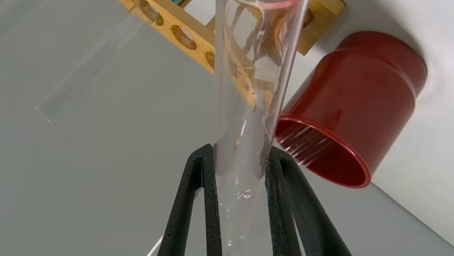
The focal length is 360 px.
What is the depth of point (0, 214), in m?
0.42
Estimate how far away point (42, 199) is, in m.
0.43
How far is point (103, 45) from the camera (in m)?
0.45
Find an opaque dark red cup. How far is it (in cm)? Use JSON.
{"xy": [348, 111], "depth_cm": 22.4}
